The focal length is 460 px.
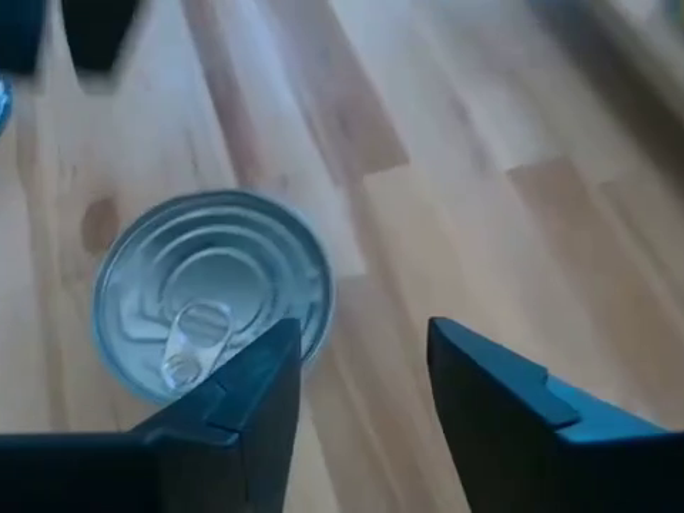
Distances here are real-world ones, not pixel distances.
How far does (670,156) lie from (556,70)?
7.9 cm

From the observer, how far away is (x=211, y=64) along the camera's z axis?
10.09 inches

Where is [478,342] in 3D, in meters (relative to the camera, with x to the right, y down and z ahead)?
(0.027, 0.017, 0.091)

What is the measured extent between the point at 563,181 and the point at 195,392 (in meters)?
0.227

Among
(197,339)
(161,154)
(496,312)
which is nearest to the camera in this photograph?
(197,339)

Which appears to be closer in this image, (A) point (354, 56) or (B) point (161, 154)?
(B) point (161, 154)

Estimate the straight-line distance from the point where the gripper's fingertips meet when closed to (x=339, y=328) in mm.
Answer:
89

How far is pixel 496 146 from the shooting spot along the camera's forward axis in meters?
0.247

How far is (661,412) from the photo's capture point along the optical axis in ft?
0.635

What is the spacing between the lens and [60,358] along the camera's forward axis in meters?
0.182

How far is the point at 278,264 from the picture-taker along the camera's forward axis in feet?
0.599

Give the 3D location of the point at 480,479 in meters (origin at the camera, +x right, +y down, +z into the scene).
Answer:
(0.024, 0.038, 0.079)

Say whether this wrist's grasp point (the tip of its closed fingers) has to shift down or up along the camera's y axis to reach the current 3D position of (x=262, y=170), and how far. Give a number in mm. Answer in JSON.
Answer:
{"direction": "up", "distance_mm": 61}

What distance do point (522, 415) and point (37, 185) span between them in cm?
23.2

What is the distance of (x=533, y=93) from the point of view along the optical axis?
0.267 meters

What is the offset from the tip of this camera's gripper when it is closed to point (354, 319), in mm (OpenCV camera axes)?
(-2, 9, 90)

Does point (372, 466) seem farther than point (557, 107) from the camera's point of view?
No

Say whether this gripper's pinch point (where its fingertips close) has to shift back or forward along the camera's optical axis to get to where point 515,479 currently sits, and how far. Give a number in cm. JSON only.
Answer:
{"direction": "back", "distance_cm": 4.1}

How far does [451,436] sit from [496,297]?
5.08 inches

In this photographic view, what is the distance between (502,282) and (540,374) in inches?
5.63

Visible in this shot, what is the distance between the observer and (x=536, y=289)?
0.700ft

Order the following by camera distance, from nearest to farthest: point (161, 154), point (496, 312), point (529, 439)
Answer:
point (529, 439), point (496, 312), point (161, 154)

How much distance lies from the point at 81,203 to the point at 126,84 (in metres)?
0.075

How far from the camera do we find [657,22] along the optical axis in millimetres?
232

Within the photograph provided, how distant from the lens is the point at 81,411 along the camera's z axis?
0.571 ft

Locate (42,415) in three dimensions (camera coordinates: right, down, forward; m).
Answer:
(-0.115, 0.061, 0.172)

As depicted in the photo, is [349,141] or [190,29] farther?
[190,29]
